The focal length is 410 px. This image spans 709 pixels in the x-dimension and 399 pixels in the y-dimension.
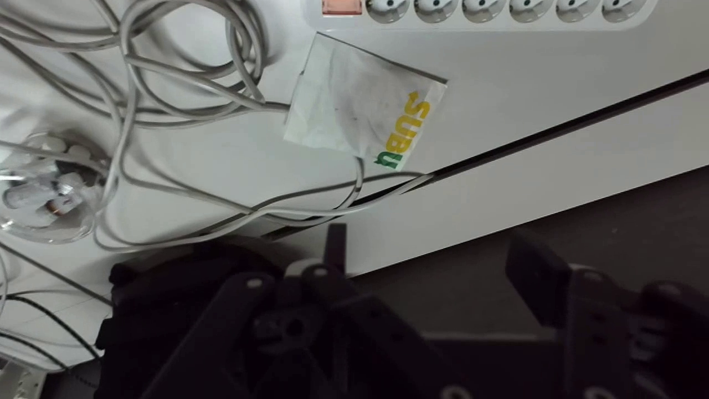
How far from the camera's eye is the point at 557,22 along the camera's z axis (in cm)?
37.6

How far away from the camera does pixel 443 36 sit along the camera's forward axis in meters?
0.414

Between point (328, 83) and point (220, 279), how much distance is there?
296mm

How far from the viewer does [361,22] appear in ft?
1.187

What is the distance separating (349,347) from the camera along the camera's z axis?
0.321 feet

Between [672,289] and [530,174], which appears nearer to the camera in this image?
[672,289]

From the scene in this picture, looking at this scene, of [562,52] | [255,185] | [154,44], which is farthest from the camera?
[255,185]

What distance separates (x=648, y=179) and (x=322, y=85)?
0.485 m

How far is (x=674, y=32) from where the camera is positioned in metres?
0.423

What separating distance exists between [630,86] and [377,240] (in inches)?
15.14

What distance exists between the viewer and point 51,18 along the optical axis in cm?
37.7

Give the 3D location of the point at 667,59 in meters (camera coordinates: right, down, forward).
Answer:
(0.339, -0.154, 0.444)

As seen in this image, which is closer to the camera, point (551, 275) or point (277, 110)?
point (551, 275)

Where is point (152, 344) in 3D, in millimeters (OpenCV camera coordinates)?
(-248, 175, 496)

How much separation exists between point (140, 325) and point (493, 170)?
0.495 metres

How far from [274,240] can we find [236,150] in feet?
0.581

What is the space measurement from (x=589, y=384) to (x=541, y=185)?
1.821 feet

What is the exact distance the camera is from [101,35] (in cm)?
39.0

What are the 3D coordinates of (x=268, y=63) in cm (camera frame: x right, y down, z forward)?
(-9.3, -14.4, 42.7)

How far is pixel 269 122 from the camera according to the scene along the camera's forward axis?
1.556 feet

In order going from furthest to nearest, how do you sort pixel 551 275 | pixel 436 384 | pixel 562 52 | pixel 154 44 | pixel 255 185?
pixel 255 185
pixel 562 52
pixel 154 44
pixel 551 275
pixel 436 384

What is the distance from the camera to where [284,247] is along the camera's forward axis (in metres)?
0.640
